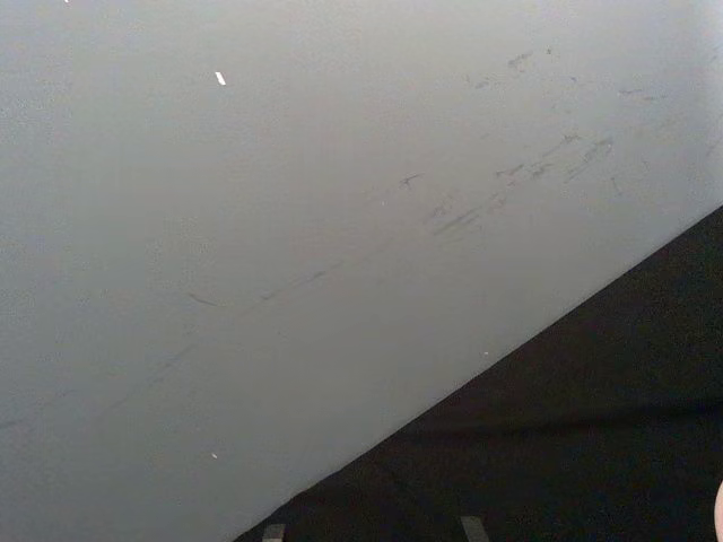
1. closer one? the point at (x=543, y=262) / the point at (x=272, y=298)
Reply in plain English.
It looks like the point at (x=272, y=298) is nearer.
2. please estimate depth for the point at (x=580, y=116)
Reply in plain English.
It's 48.6 cm away.
3. Depth estimate for the point at (x=325, y=72), please. Reply in plain English.
Approximately 38.1 cm.
4. From where this photo was taken, how far away is the point at (x=212, y=79)? Reply in plain English.
I'd say 35.1 cm.
5. how far the point at (x=580, y=116) from the point at (x=43, y=448)
Reply in plain English.
Just about 60.8 cm.
6. Quick one: depth of the point at (x=386, y=313)? Reply in plain English.
I'd estimate 44.6 cm.
